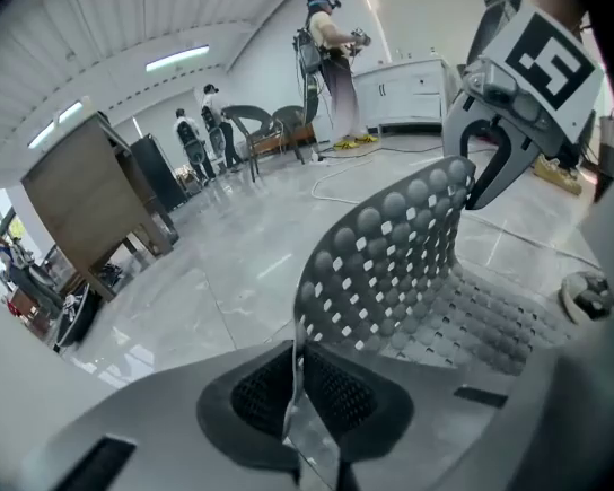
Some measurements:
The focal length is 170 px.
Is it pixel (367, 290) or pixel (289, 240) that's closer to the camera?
Pixel (367, 290)

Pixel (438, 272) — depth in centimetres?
19.3 cm

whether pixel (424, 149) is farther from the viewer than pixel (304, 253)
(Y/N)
Y

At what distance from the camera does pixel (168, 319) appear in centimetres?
32.9 cm

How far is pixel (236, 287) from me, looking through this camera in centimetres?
36.8 cm

